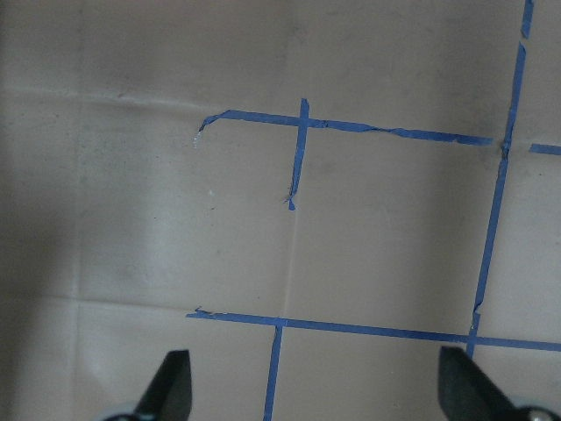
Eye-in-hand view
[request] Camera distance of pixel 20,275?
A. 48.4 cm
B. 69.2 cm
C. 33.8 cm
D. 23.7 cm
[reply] A
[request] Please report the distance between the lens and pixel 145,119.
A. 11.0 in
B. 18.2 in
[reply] B
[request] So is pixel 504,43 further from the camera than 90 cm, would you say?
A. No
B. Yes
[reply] A
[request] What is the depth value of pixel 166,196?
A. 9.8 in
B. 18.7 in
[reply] B
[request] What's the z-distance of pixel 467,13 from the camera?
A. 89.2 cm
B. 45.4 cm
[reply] B
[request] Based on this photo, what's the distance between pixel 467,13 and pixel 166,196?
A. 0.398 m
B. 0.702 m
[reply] A
